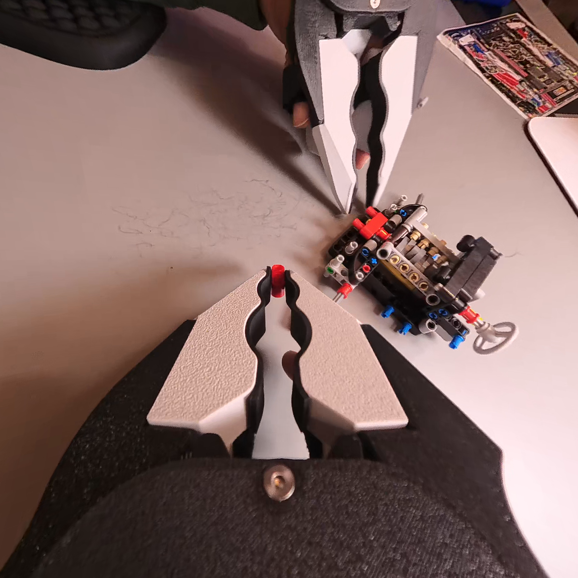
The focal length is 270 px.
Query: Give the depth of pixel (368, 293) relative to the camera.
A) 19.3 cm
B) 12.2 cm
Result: A
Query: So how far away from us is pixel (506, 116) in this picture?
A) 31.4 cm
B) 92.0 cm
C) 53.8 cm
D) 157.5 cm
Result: A
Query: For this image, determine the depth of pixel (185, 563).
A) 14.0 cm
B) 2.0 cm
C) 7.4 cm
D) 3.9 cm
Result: D
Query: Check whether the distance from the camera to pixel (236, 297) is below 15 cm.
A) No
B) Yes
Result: B
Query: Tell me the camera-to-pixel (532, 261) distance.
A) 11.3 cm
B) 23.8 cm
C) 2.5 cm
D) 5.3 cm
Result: B
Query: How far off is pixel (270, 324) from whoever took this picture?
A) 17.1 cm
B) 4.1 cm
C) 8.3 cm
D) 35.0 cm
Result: A
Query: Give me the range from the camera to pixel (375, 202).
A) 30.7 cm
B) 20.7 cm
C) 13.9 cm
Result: B
